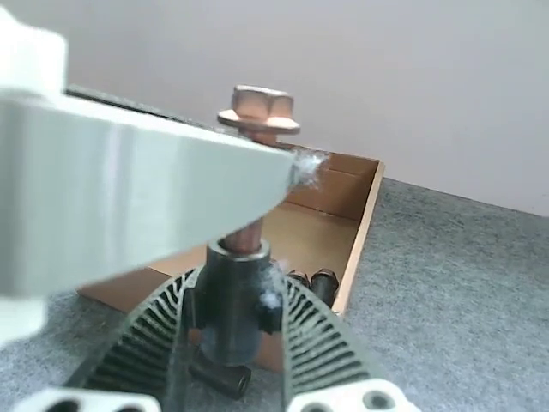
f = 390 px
the spot at (394, 370) distance from lens: 246 mm.
the spot at (276, 42) camera range: 430 mm.
farther from lens, the short dark sleeve at pixel (220, 378) or the spot at (459, 29): The spot at (459, 29).
depth reading for the spot at (127, 50): 514 mm.
the spot at (164, 75)/the spot at (518, 48) farther from lens: The spot at (164, 75).
